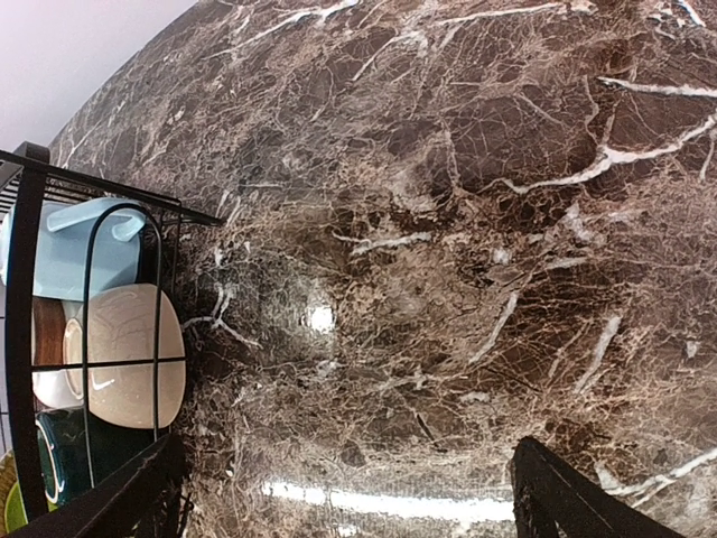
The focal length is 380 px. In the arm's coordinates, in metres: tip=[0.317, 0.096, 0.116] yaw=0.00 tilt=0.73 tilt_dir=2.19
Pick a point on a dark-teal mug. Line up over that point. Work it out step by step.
Dark-teal mug: at (61, 426)
Where the gripper would land: (447, 393)
Offset right in the picture ≈ -0.256 m
Offset up in the picture ≈ -0.049 m
Picture right, in the arm's axes = (cos(yaw), sin(yaw)) = (cos(0.00), sin(0.00)) = (1.000, 0.000)
Picture up, in the arm's axes = (-sin(yaw), cos(yaw)) = (0.000, 1.000)
Move = offset right × picture right + offset up × picture up = -0.256 × (1.000, 0.000) + (-0.049) × (0.000, 1.000) = (-0.256, -0.049) m
Target = tip + move = (0.317, 0.096) + (-0.256, -0.049) = (0.061, 0.047) m
Length of the move = √((-0.256)² + (-0.049)²) = 0.261 m
Lined up already (within 0.02 m)? 0.261 ≥ 0.02, so no
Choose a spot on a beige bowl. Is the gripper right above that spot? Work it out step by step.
Beige bowl: at (120, 319)
Where the gripper would land: (447, 393)
Offset right in the picture ≈ -0.193 m
Offset up in the picture ≈ 0.036 m
Picture right, in the arm's axes = (cos(yaw), sin(yaw)) = (cos(0.00), sin(0.00)) = (1.000, 0.000)
Picture up, in the arm's axes = (-sin(yaw), cos(yaw)) = (0.000, 1.000)
Move = offset right × picture right + offset up × picture up = -0.193 × (1.000, 0.000) + 0.036 × (0.000, 1.000) = (-0.193, 0.036) m
Target = tip + move = (0.317, 0.096) + (-0.193, 0.036) = (0.124, 0.132) m
Length of the move = √((-0.193)² + 0.036²) = 0.196 m
Lined up (within 0.02 m)? 0.196 ≥ 0.02, so no
